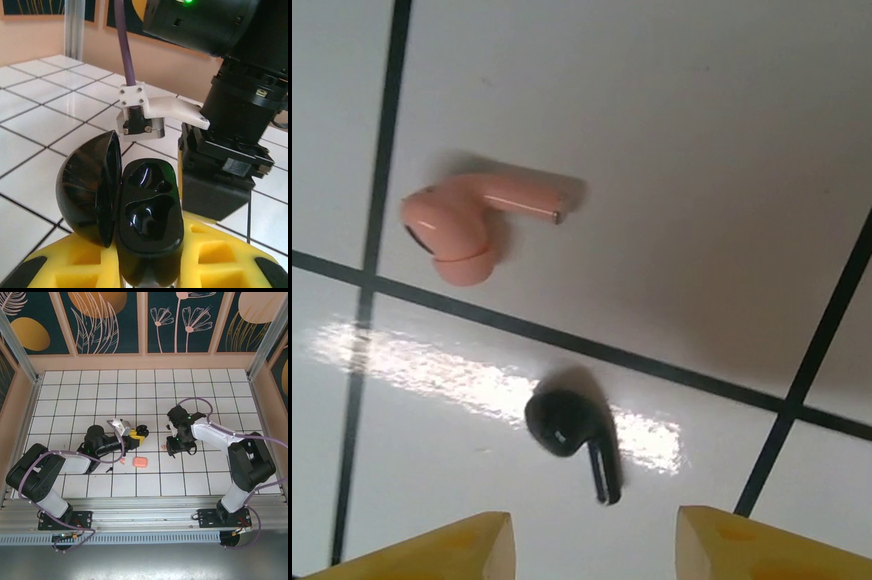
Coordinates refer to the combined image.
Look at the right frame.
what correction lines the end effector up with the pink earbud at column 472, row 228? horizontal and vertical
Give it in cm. Left 2.3 cm; up 4.4 cm.
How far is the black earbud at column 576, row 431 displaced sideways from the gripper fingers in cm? Left 0.3 cm.
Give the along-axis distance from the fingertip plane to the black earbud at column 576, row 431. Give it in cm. 3.1 cm.
